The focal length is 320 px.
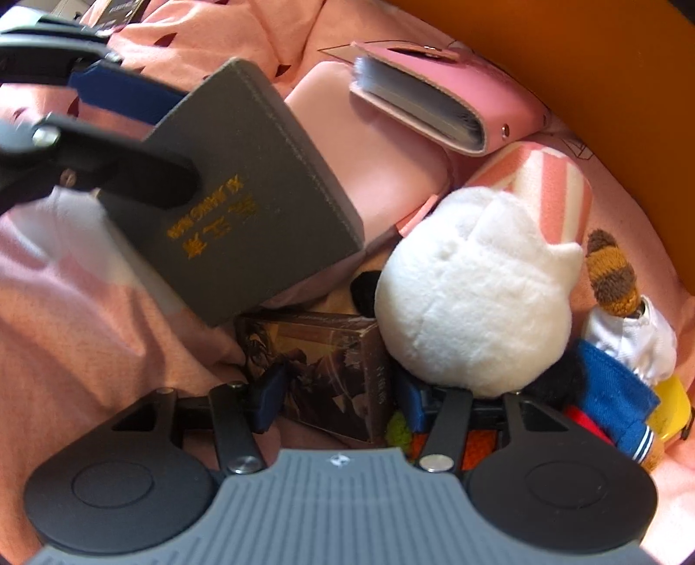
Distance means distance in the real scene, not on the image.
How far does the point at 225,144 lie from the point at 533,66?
15.7cm

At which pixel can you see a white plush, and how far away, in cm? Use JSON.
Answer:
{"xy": [473, 299], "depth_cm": 9.6}

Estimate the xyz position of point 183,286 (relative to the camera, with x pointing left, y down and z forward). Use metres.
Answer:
(0.061, -0.003, 0.117)

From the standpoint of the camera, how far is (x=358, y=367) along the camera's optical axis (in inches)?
4.37

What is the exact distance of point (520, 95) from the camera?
0.132 meters

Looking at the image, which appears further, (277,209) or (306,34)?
(306,34)

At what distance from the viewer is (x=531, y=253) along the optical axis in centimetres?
9.3

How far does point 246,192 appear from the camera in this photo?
3.85 inches

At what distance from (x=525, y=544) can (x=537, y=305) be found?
0.247 ft

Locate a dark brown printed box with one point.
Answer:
(330,369)

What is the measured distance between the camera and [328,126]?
0.458 ft

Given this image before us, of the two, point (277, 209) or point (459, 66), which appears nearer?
point (277, 209)

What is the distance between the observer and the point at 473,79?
0.125m

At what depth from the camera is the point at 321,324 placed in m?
0.125

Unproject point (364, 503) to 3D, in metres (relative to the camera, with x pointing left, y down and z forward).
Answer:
(-0.004, 0.034, 0.044)

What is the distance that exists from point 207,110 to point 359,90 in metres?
0.076

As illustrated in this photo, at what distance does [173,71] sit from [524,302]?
0.194m

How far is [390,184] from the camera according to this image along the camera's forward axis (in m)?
0.142

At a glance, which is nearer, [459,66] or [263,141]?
[263,141]
